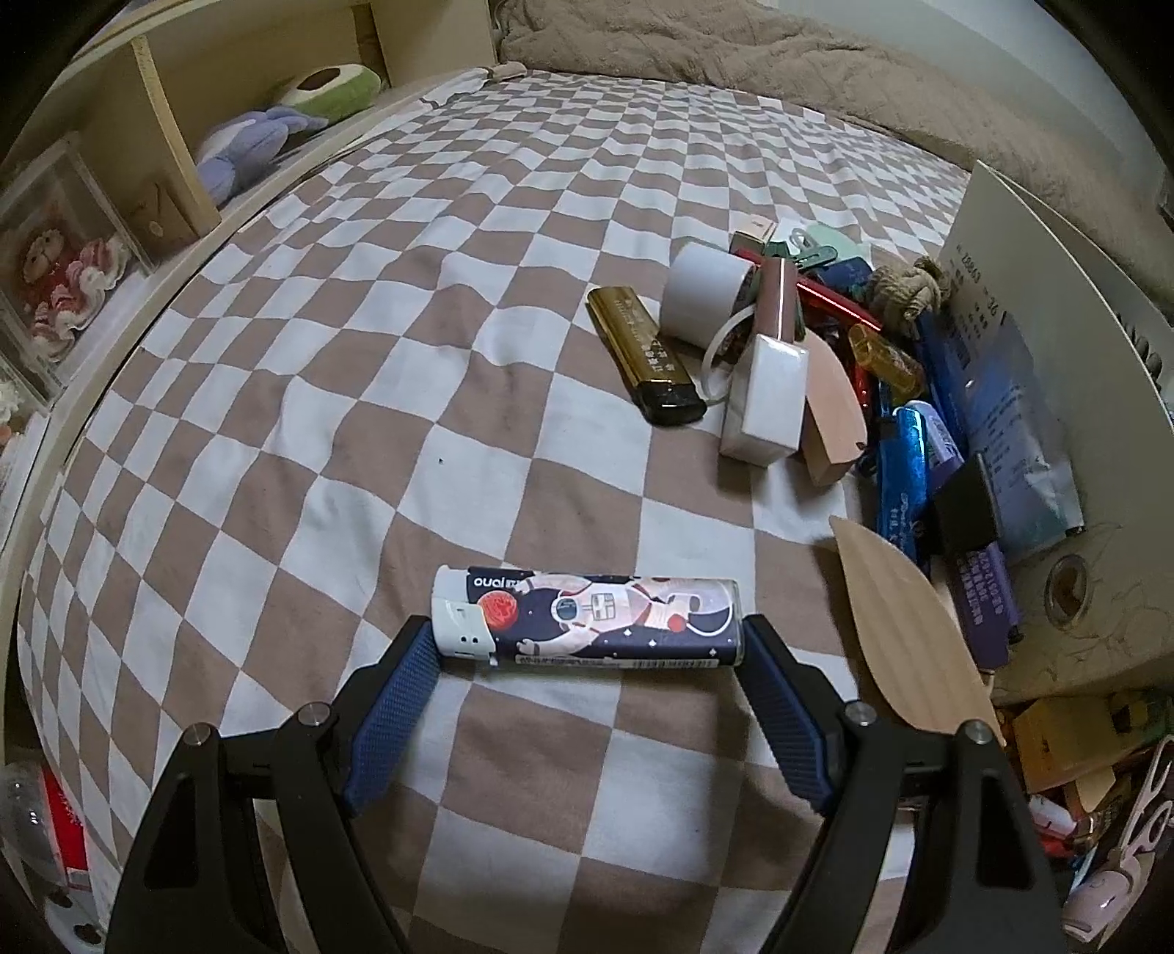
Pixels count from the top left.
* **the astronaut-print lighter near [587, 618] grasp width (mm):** 22
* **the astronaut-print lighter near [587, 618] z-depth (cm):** 10.4
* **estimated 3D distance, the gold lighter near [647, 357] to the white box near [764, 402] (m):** 0.055
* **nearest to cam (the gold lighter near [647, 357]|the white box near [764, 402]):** white box
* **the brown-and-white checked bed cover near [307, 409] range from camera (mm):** 161
